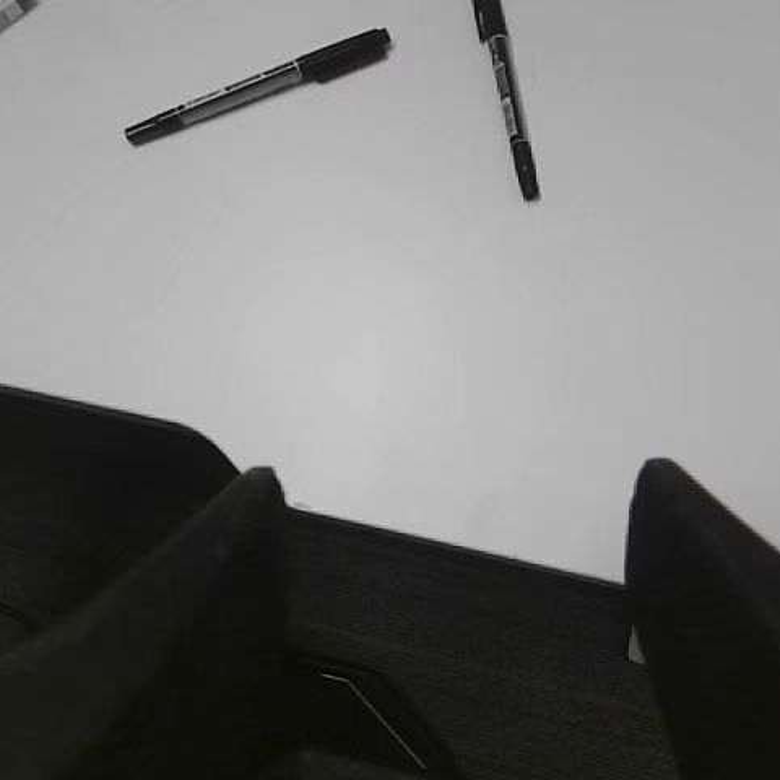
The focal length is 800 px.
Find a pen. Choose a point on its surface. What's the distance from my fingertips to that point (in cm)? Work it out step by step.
Where the fingertips would meet: pixel (462, 527), depth ≈ 12.1 cm
Pen: pixel (356, 52), depth ≈ 39.7 cm
Ahead = object depth - fingertip depth = 39.7 - 12.1 = 27.6 cm
Right of the fingertips ≈ -5.5 cm
Down from the fingertips ≈ -17.8 cm
Total distance = sqrt(ahead^2 + right^2 + down^2) = sqrt(27.6^2 + (-5.5)^2 + (-17.8)^2) = 33.3 cm
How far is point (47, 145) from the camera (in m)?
0.394
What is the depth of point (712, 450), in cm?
32.2
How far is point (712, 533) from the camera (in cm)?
9.5
